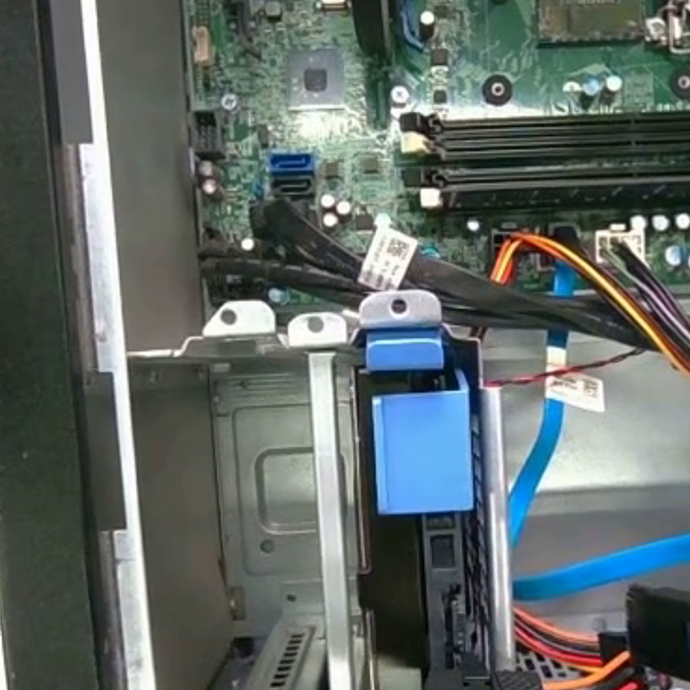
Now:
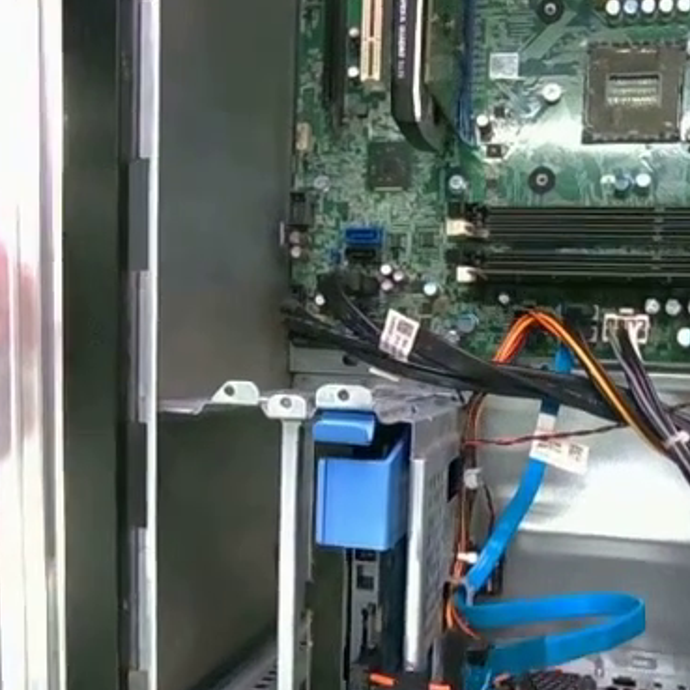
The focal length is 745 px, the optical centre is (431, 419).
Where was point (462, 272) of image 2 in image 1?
[428, 194]
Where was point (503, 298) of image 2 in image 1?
[473, 225]
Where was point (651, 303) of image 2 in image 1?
[637, 220]
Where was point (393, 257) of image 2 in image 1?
[330, 188]
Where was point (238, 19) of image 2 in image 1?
out of view
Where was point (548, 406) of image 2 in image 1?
[557, 338]
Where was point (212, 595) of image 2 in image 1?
[173, 626]
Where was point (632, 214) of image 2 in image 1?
[603, 122]
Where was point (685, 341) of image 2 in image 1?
[674, 259]
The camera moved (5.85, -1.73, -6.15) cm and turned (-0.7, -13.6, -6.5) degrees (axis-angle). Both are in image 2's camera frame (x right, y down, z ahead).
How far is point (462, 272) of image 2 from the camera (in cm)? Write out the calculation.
Match in image 1: (428, 194)
Lens distortion: small
Corrected for the turn = (428, 194) rotated by (0.7, 13.6, 6.5) degrees = (635, 188)
Shift in x = 635 - 462 = 173 px
Pixels from centre = 635 - 431 = 204 px
Depth = (focal length * move right - pixels from centre * move ahead) / shift = (745 * 5.85 - 204 * (-6.15)) / 173 = (4358.25 - (-1254.6)) / 173 = 5612.85 / 173 = 32.4 cm
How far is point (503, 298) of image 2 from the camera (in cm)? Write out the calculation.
Match in image 1: (473, 225)
Lens distortion: small
Corrected for the turn = (473, 225) rotated by (0.7, 13.6, 6.5) degrees = (680, 223)
Shift in x = 680 - 503 = 177 px
Pixels from centre = 680 - 431 = 249 px
Depth = (focal length * move right - pixels from centre * move ahead) / shift = (745 * 5.85 - 249 * (-6.15)) / 177 = (4358.25 - (-1531.35)) / 177 = 5889.6 / 177 = 33.3 cm
